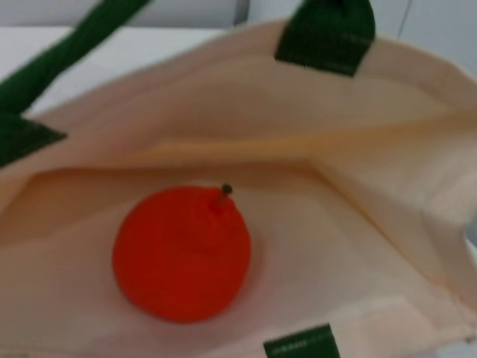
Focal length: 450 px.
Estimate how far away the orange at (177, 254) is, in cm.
27.7
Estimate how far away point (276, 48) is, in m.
0.222
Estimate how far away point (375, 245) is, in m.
0.305
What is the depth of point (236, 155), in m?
0.375
